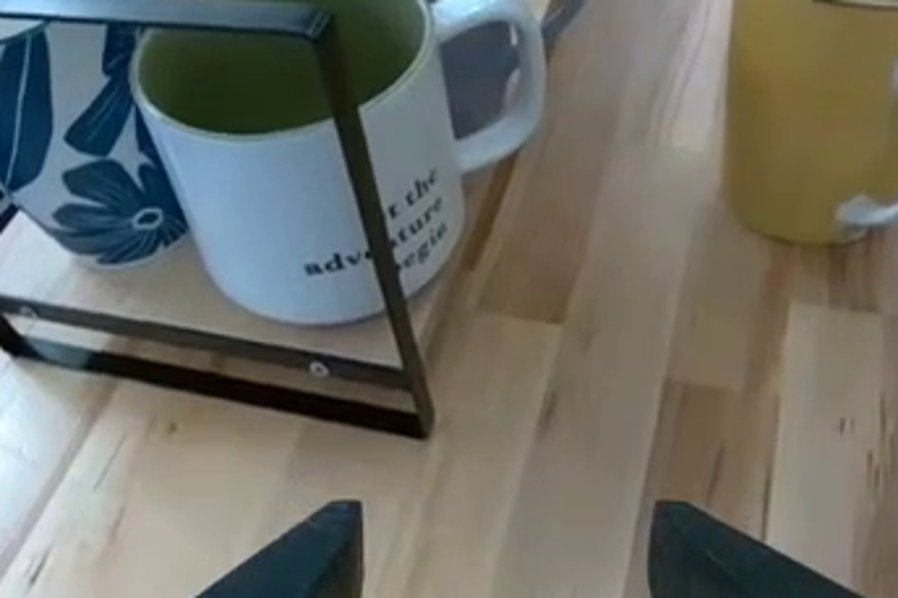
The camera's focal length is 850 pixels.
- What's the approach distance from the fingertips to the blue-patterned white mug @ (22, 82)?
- around 17.2 cm
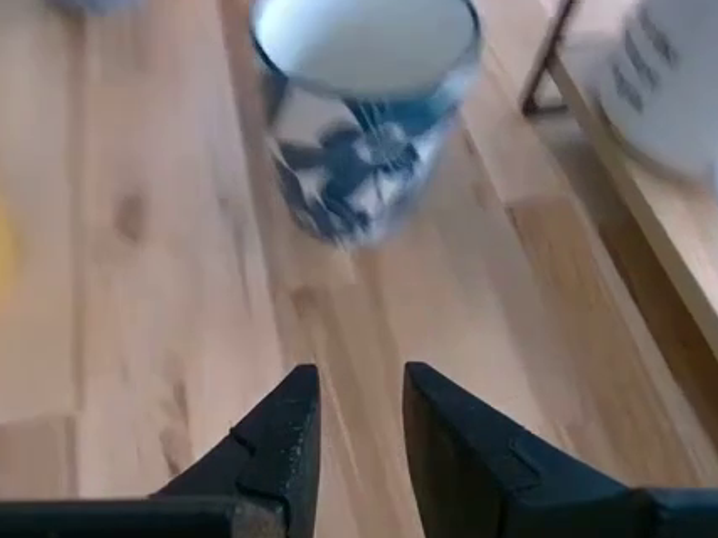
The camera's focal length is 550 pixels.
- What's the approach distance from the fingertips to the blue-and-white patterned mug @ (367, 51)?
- around 16.8 cm
